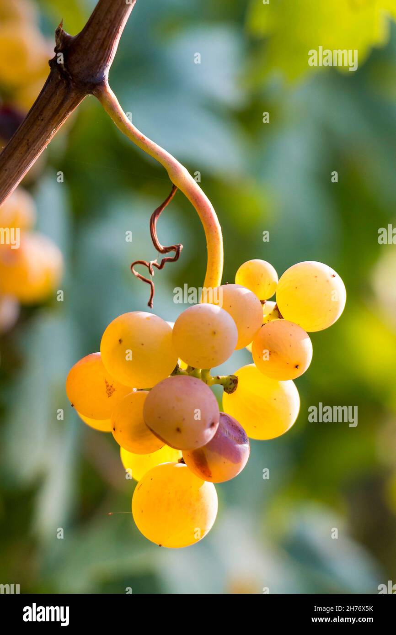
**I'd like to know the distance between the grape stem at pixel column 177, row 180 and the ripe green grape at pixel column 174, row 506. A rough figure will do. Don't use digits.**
Two inches.

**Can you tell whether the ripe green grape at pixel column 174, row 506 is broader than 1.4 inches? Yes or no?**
No.

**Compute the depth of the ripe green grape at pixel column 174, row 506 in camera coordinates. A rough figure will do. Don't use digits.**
Seven inches.

